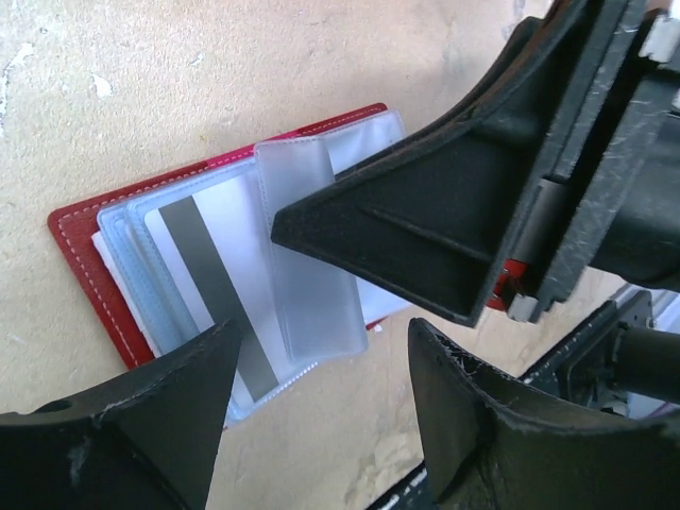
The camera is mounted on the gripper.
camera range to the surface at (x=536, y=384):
32.9 centimetres
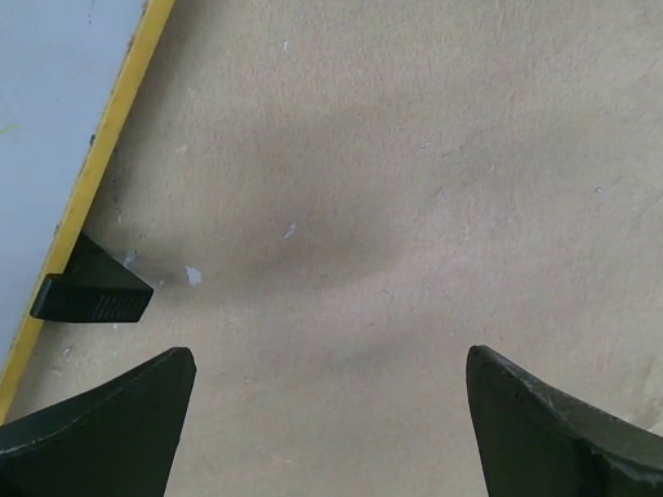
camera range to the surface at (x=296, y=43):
15.7 centimetres
